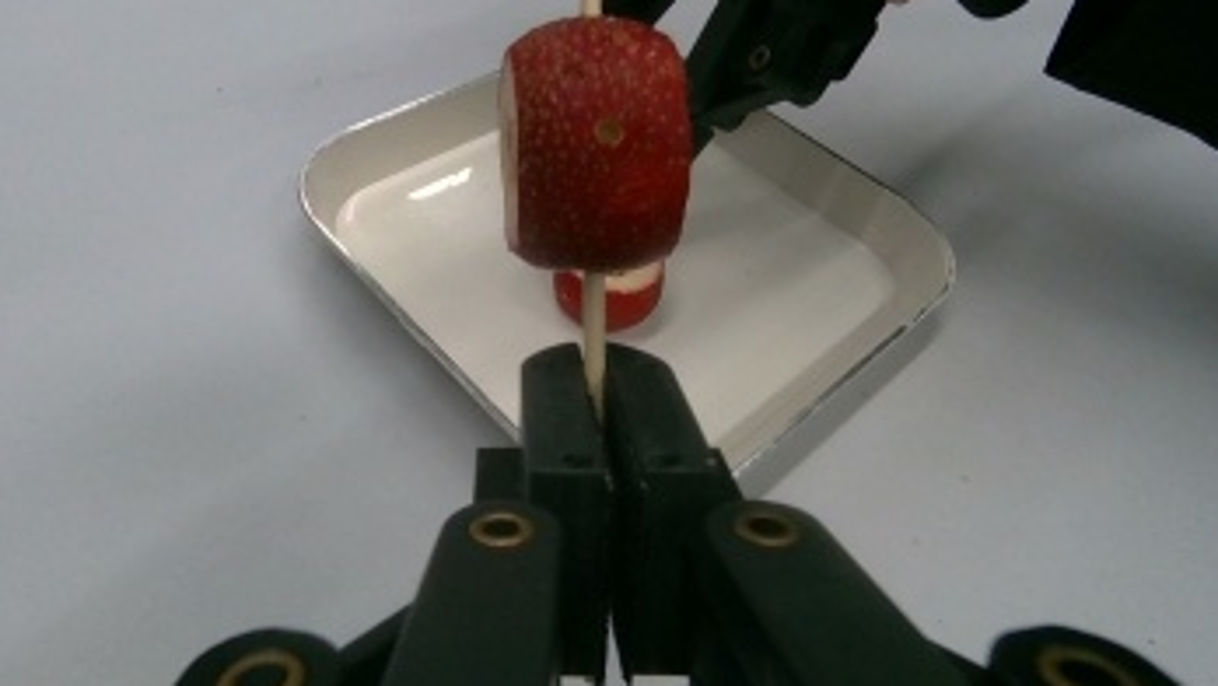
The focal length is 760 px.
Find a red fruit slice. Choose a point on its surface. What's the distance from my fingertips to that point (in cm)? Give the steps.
Where the fingertips would meet: pixel (576, 414), depth ≈ 11.4 cm
Red fruit slice: pixel (596, 145), depth ≈ 8.5 cm
Forward = object depth − fingertip depth = 8.5 − 11.4 = -2.9 cm
Right of the fingertips ≈ 0.0 cm
Down from the fingertips ≈ -3.2 cm
Distance = √(forward² + right² + down²) = √((-2.9)² + 0.0² + (-3.2)²) = 4.3 cm
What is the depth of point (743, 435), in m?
0.193
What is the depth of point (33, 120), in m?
0.249
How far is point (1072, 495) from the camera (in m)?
0.192
